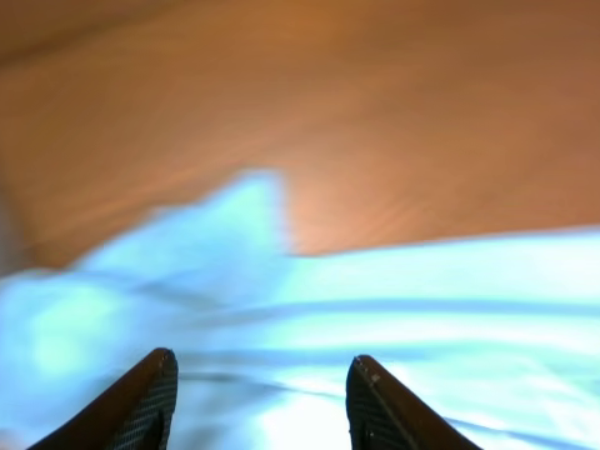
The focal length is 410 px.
If the hand keeps moving straight where it points, how far until the fingertips are level with the blue fabric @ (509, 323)? A rough figure will do. ~8 in.
In which direction and by how much should the end effector translate sideways to align with the blue fabric? A rough figure will do. Right: 8 in.
